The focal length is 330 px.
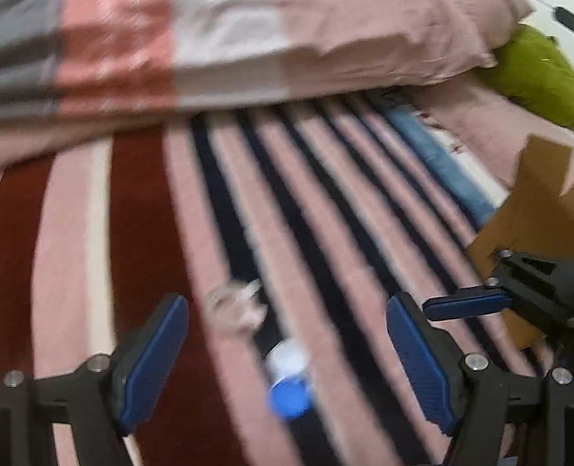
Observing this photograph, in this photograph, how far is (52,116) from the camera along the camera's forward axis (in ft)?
0.959

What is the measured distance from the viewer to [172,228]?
298mm

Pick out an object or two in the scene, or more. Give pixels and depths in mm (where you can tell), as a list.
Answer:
- green plush toy (539, 75): 517 mm
- folded duvet (130, 27): 310 mm
- white headboard (555, 27)
- striped blanket (162, 223): 299 mm

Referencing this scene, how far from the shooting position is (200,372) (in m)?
0.219

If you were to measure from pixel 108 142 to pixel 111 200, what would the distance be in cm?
10.5

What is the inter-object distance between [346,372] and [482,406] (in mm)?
202

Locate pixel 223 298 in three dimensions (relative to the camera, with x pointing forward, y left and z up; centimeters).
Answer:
(25.6, 5.1, -5.3)

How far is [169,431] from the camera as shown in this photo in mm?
184

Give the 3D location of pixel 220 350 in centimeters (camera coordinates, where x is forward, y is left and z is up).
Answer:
(23.5, 5.0, -9.0)

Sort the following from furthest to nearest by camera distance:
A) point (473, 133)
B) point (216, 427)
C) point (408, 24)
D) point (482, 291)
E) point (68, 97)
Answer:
point (473, 133) → point (408, 24) → point (68, 97) → point (216, 427) → point (482, 291)

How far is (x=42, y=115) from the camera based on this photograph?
0.283 metres

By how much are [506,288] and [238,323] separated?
188 mm

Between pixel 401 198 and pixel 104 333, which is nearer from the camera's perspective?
pixel 104 333

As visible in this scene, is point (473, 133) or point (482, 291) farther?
point (473, 133)

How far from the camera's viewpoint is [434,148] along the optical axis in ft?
1.706

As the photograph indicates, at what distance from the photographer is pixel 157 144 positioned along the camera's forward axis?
37.3cm

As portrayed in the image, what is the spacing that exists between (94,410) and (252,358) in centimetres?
19.0

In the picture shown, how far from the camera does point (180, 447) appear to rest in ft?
0.586
